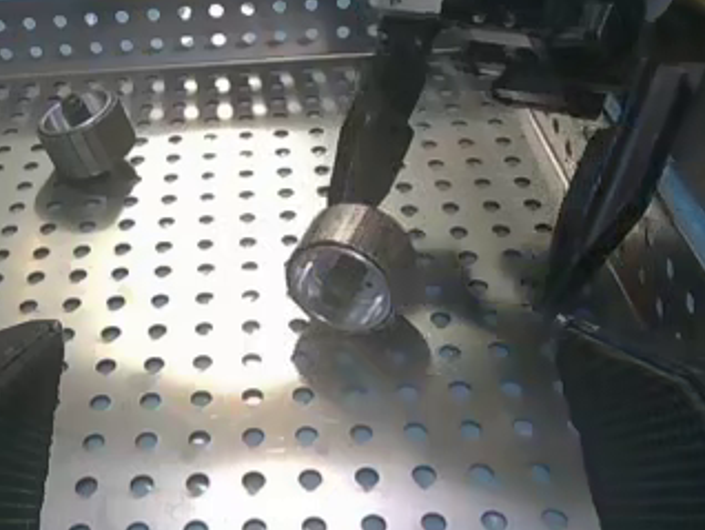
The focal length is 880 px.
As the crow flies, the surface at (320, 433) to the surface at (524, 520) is 56 mm.
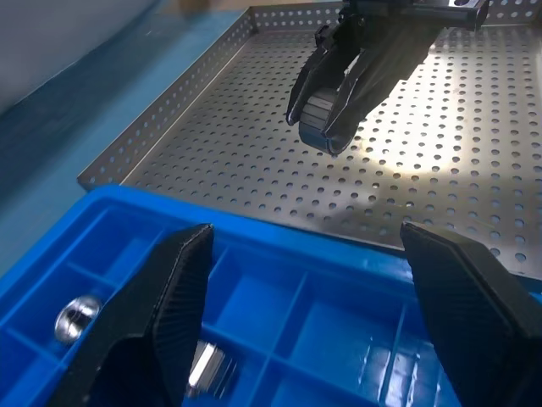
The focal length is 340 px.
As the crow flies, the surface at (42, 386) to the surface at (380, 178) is 273 mm.
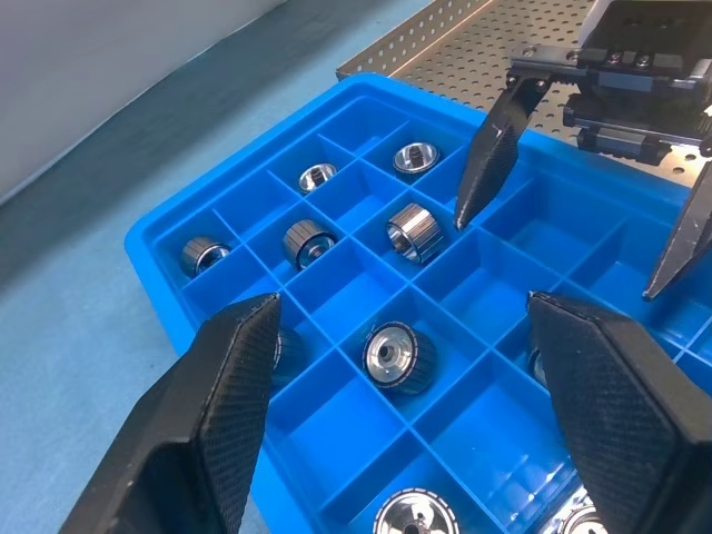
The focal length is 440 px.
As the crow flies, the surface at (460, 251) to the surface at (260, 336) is 178 mm.
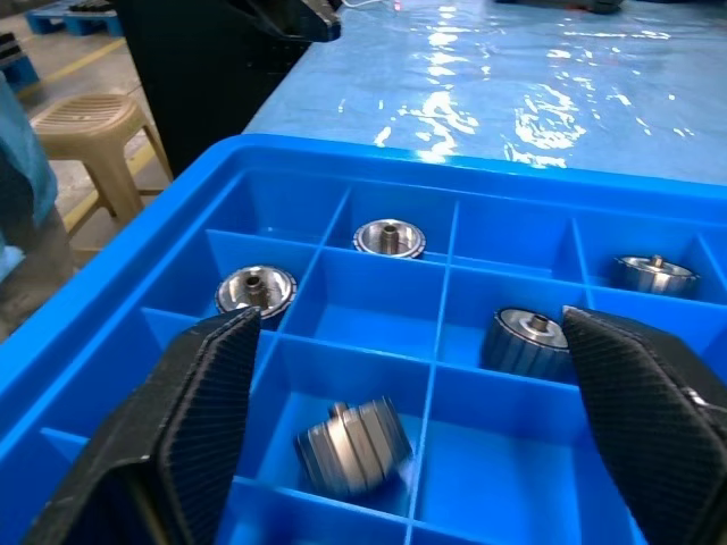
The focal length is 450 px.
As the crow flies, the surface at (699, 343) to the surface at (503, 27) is 578 mm.
